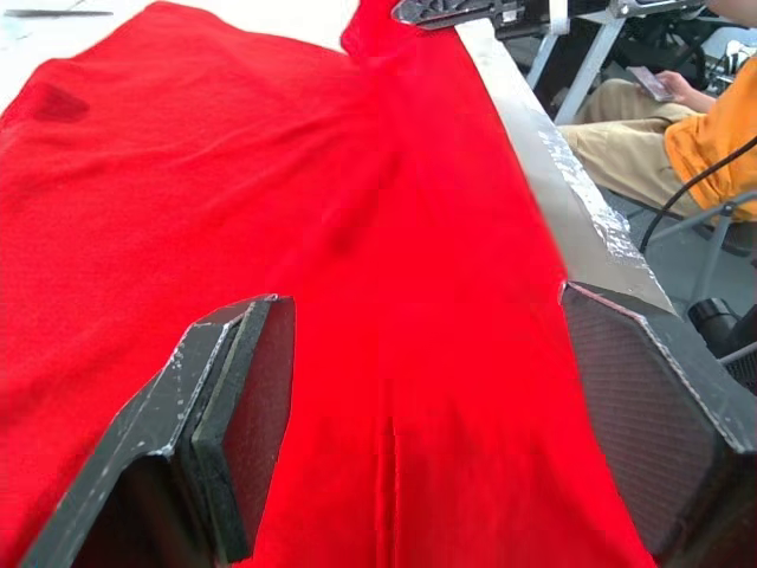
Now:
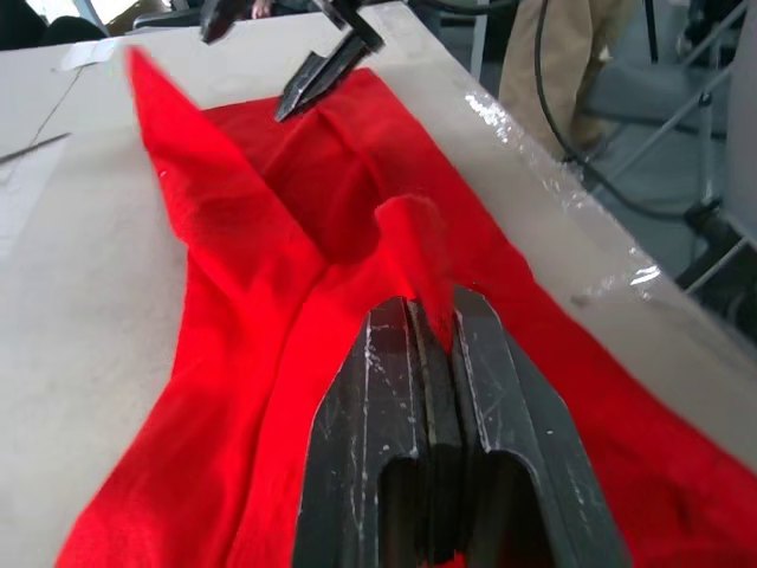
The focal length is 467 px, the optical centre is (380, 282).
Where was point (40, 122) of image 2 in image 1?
out of view
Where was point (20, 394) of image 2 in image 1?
out of view
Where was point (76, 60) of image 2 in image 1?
out of view
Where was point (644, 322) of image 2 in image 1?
hidden
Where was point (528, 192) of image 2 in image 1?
[564, 228]
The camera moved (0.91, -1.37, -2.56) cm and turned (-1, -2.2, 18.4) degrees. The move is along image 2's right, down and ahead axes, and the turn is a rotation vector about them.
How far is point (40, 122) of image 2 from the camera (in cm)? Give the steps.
Same point in image 1: out of view, so can't triangulate
Depth ≈ 41.4 cm
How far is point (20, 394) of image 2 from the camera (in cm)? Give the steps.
Same point in image 1: out of view, so can't triangulate
Depth ≈ 21.3 cm
